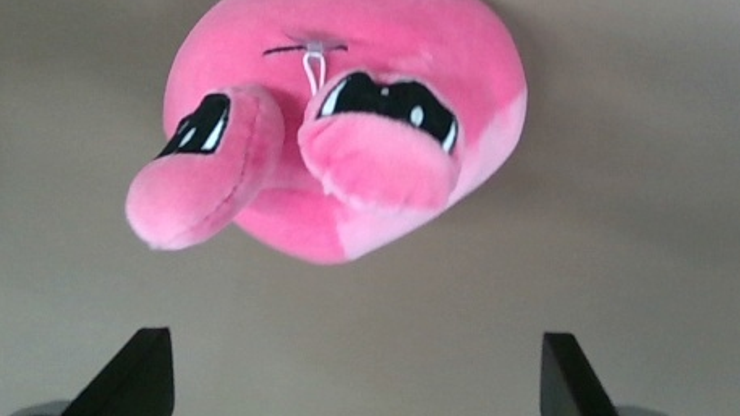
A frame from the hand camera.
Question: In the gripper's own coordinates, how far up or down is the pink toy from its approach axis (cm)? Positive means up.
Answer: +6.0

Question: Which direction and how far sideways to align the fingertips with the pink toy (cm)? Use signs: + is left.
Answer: +1.0

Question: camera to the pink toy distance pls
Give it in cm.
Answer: 21.2

